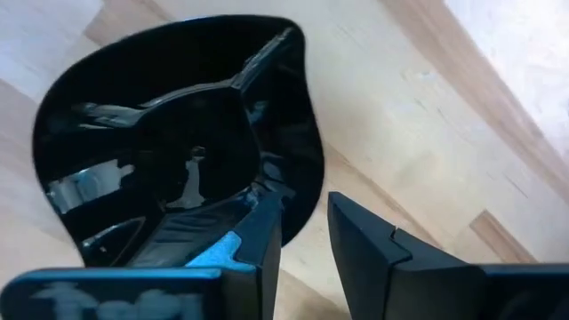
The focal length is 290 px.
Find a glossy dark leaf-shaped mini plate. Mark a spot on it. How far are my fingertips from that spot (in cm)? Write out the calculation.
Where the fingertips would meet: pixel (310, 208), depth: about 10.9 cm
Glossy dark leaf-shaped mini plate: pixel (176, 130), depth: about 10.6 cm
Ahead = object depth - fingertip depth = 10.6 - 10.9 = -0.3 cm
Right of the fingertips: about -4.9 cm
Down from the fingertips: about -2.9 cm
Straight-line distance = sqrt(ahead^2 + right^2 + down^2) = sqrt((-0.3)^2 + (-4.9)^2 + (-2.9)^2) = 5.7 cm
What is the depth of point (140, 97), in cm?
9.6
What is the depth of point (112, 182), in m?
0.103
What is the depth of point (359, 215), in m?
0.084
